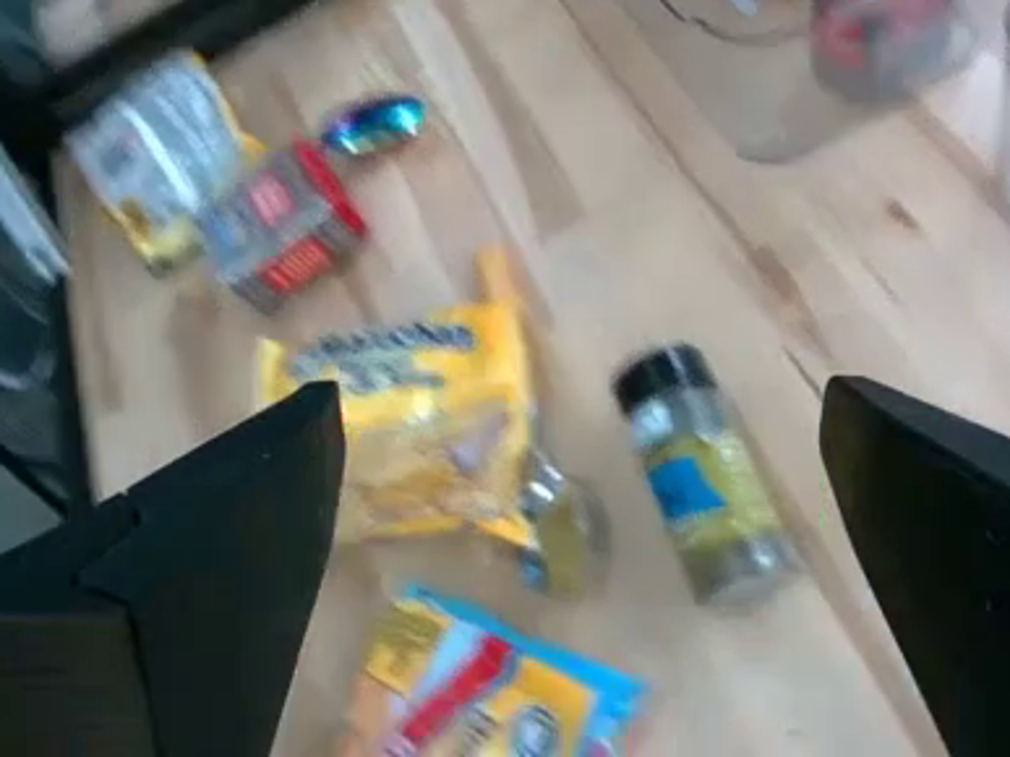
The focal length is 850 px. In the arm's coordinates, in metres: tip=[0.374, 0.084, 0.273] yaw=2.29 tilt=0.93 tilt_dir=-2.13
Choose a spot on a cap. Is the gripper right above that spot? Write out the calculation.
Cap: at (669, 366)
Where the gripper would land: (799, 659)
Gap right in the image: about -0.034 m
Gap up in the image: about 0.113 m
Image right, in the arm's axes = (cos(yaw), sin(yaw)) = (cos(2.29), sin(2.29)) = (-0.659, 0.752)
Image up, in the arm's axes = (-sin(yaw), cos(yaw)) = (-0.752, -0.659)
Move = gap right * image right + gap up * image up = -0.034 * (-0.659, 0.752) + 0.113 * (-0.752, -0.659) = (-0.063, -0.100) m
Goal = tip + move = (0.374, 0.084) + (-0.063, -0.100) = (0.311, -0.016) m
Distance to move = sqrt((-0.063)^2 + (-0.100)^2) = 0.118 m
Lined up (within 0.02 m)? 0.118 >= 0.02, so no
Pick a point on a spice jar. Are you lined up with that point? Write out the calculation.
Spice jar: at (732, 544)
Where the gripper would land: (799, 659)
Gap right in the image: about -0.016 m
Gap up in the image: about 0.037 m
Image right, in the arm's axes = (cos(yaw), sin(yaw)) = (cos(2.29), sin(2.29)) = (-0.659, 0.752)
Image up, in the arm's axes = (-sin(yaw), cos(yaw)) = (-0.752, -0.659)
Move = gap right * image right + gap up * image up = -0.016 * (-0.659, 0.752) + 0.037 * (-0.752, -0.659) = (-0.017, -0.036) m
Goal = tip + move = (0.374, 0.084) + (-0.017, -0.036) = (0.357, 0.048) m
Distance to move = sqrt((-0.017)^2 + (-0.036)^2) = 0.040 m
Lined up (within 0.02 m)? 0.040 >= 0.02, so no
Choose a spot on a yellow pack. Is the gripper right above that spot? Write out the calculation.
Yellow pack: at (431, 374)
Where the gripper would land: (799, 659)
Gap right in the image: about -0.149 m
Gap up in the image: about 0.126 m
Image right, in the arm's axes = (cos(yaw), sin(yaw)) = (cos(2.29), sin(2.29)) = (-0.659, 0.752)
Image up, in the arm's axes = (-sin(yaw), cos(yaw)) = (-0.752, -0.659)
Move = gap right * image right + gap up * image up = -0.149 * (-0.659, 0.752) + 0.126 * (-0.752, -0.659) = (0.003, -0.195) m
Goal = tip + move = (0.374, 0.084) + (0.003, -0.195) = (0.377, -0.111) m
Distance to move = sqrt(0.003^2 + (-0.195)^2) = 0.195 m
Lined up (within 0.02 m)? 0.195 >= 0.02, so no
